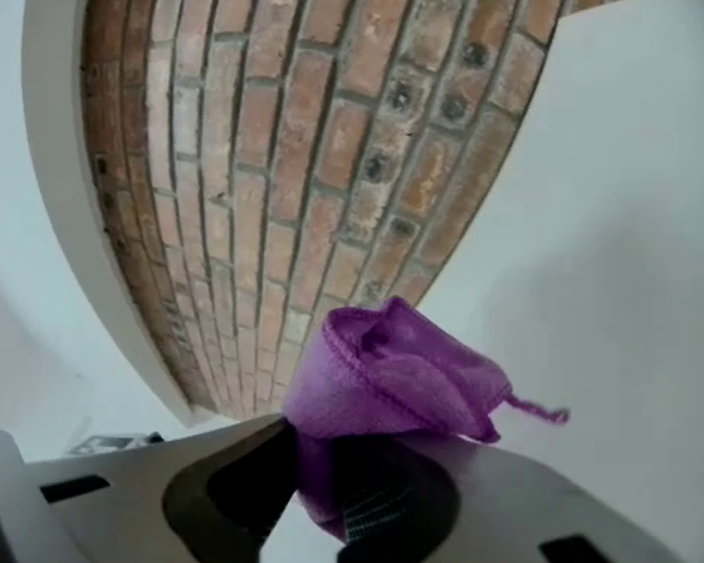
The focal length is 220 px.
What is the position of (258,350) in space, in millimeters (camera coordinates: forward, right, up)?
(556, -249, -187)

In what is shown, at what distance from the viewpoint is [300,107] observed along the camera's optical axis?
24.7 centimetres

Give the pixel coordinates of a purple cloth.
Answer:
(396, 374)

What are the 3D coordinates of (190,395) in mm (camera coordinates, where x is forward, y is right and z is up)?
(892, -823, -587)

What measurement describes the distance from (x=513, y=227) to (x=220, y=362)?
2.619 ft

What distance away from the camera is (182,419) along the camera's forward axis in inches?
32.00

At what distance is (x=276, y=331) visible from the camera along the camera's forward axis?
1.639 ft

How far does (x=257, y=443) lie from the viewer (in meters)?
0.06

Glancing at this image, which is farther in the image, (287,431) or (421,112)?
(421,112)

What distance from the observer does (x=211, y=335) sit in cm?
54.3

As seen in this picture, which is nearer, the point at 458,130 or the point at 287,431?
the point at 287,431

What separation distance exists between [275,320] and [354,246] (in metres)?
0.26

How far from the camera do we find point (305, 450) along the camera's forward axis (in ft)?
0.26

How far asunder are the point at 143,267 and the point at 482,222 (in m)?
0.69

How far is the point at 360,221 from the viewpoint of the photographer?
33.5cm

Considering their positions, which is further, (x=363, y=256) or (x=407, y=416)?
(x=363, y=256)

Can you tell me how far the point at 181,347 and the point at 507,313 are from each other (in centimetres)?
85.8

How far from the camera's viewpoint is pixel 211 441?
5.5cm
